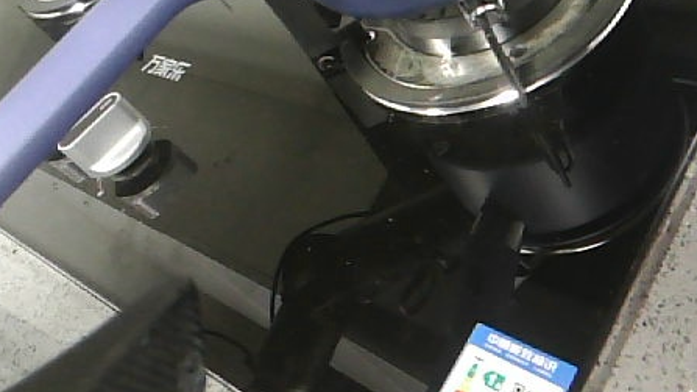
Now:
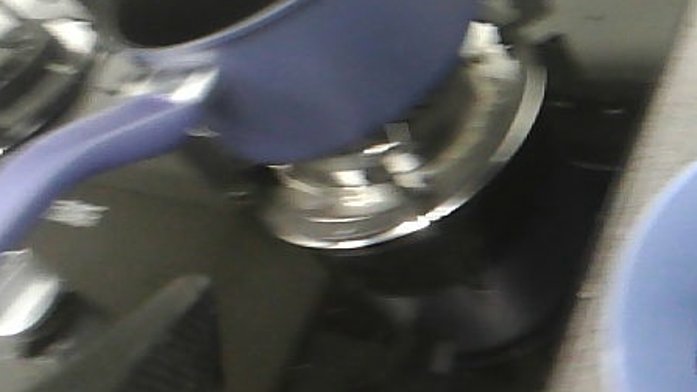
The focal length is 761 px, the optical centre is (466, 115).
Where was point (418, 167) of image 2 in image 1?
[508, 40]
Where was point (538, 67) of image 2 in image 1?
out of view
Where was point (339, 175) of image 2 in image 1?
[430, 43]
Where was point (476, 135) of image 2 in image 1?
[570, 12]
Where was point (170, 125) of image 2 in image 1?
out of view
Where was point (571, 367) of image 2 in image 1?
[659, 242]
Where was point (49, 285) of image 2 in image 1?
[138, 128]
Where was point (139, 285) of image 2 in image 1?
[222, 137]
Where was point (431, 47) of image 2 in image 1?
out of view
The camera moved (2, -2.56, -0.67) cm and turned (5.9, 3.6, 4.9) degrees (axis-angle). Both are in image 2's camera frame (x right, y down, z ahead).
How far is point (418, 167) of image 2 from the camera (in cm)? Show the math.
Match in image 1: (508, 40)
Lens distortion: small
Without the rotation = (508, 40) rotated by (-5.9, -3.6, -4.9) degrees = (457, 117)
Shift in y = 117 − 167 = -50 px
Pixels from centre = 117 − 115 = 2 px
Depth = (focal length × move down − pixels from centre × move ahead) / shift = (761 × (-2.56) − 2 × (-0.67)) / (-50) = (-1948.16 − (-1.34)) / (-50) = -1946.82 / (-50) = 38.9 cm
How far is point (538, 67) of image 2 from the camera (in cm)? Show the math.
Match in image 1: out of view, so can't triangulate
Depth ≈ 40.6 cm
